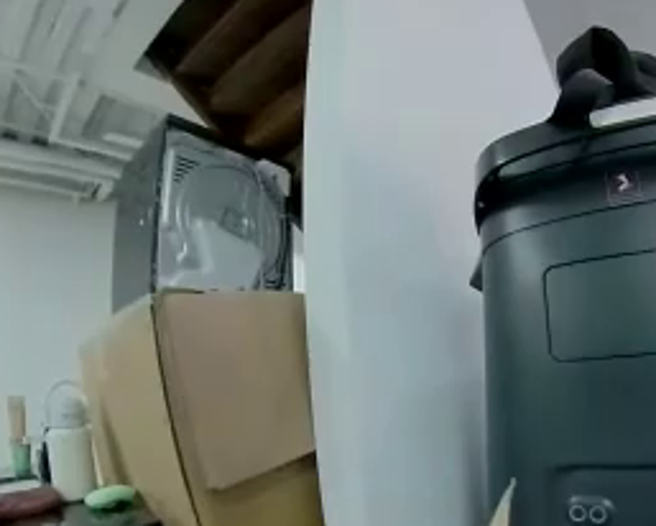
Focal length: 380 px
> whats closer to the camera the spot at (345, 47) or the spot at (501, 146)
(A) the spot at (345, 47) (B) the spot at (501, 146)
(B)
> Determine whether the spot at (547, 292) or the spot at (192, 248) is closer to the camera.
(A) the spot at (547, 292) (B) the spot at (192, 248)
(A)
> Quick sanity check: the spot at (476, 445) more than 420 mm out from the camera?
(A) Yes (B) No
(A)
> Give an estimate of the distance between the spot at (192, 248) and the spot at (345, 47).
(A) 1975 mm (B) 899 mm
(B)
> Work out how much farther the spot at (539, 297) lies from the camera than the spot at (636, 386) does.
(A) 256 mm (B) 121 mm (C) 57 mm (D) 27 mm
(B)
